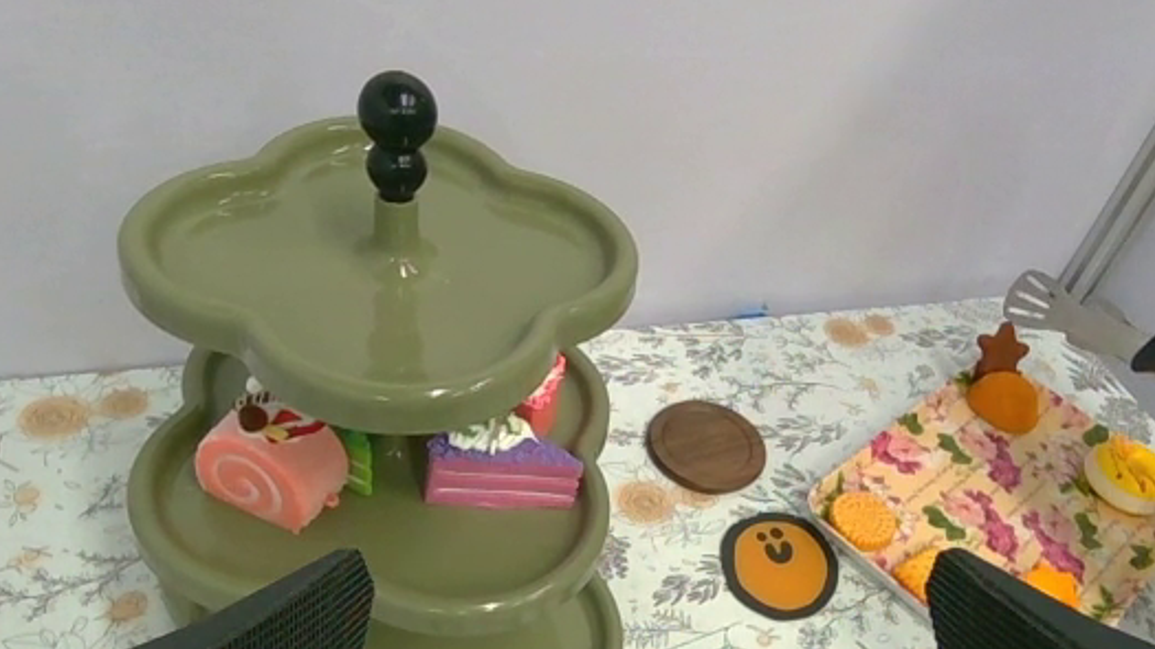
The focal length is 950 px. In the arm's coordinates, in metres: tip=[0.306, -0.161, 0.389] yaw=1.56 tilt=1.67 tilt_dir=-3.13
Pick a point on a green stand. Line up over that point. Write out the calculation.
Green stand: at (392, 287)
Spot straight below the gripper: below the picture
Gap right in the picture ≈ -0.083 m
Gap up in the picture ≈ 0.220 m
Picture right, in the arm's axes = (cos(yaw), sin(yaw)) = (cos(1.56), sin(1.56)) = (0.011, 1.000)
Picture up, in the arm's axes = (-sin(yaw), cos(yaw)) = (-1.000, 0.011)
Move = gap right × picture right + gap up × picture up = -0.083 × (0.011, 1.000) + 0.220 × (-1.000, 0.011) = (-0.221, -0.081) m
New position = tip + move = (0.306, -0.161) + (-0.221, -0.081) = (0.085, -0.242) m
Distance to move = √((-0.221)² + (-0.081)²) = 0.235 m
Lined up before the move (within 0.02 m)? 0.235 ≥ 0.02, so no
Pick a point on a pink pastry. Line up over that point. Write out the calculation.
Pink pastry: at (276, 474)
Spot straight below the gripper: below the picture
Gap right in the picture ≈ -0.123 m
Gap up in the picture ≈ 0.182 m
Picture right, in the arm's axes = (cos(yaw), sin(yaw)) = (cos(1.56), sin(1.56)) = (0.011, 1.000)
Picture up, in the arm's axes = (-sin(yaw), cos(yaw)) = (-1.000, 0.011)
Move = gap right × picture right + gap up × picture up = -0.123 × (0.011, 1.000) + 0.182 × (-1.000, 0.011) = (-0.183, -0.121) m
New position = tip + move = (0.306, -0.161) + (-0.183, -0.121) = (0.123, -0.282) m
Distance to move = √((-0.183)² + (-0.121)²) = 0.219 m
Lined up before the move (within 0.02 m)? 0.219 ≥ 0.02, so no
